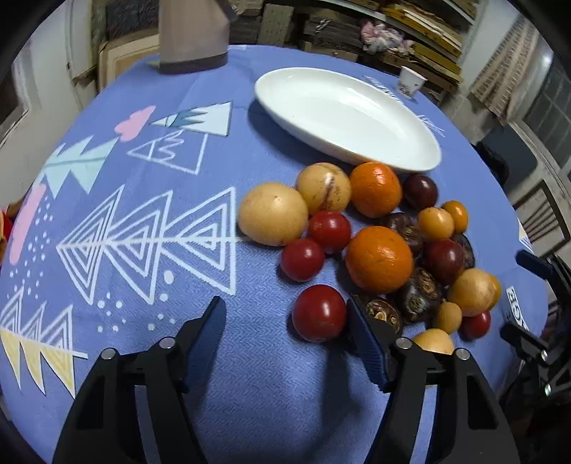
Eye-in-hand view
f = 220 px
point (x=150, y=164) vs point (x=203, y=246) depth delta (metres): 0.029
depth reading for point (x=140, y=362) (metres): 0.061
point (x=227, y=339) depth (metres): 0.117
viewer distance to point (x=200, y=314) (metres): 0.120
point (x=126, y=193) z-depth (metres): 0.152
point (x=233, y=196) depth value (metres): 0.168
